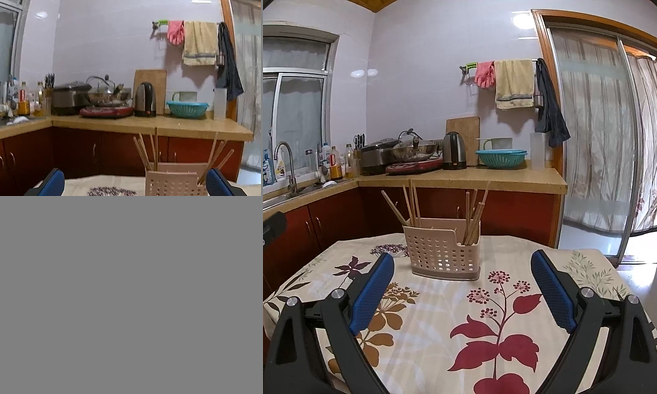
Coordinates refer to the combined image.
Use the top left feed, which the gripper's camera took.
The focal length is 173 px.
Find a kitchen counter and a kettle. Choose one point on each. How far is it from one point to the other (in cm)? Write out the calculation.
Kitchen counter: pixel (149, 126), depth ≈ 83.6 cm
Kettle: pixel (145, 99), depth ≈ 110.1 cm
Difference across the image ≈ 16.5 cm
Depth difference = 110.1 - 83.6 = 26.5 cm
Total distance = √(difference across the image² + depth difference²) = √(16.5² + 26.5²) = 31.2 cm
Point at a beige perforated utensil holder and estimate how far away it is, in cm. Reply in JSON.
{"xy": [175, 193], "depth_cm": 42.9}
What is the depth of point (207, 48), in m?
1.112
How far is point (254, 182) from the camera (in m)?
1.351
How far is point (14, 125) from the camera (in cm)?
76.6
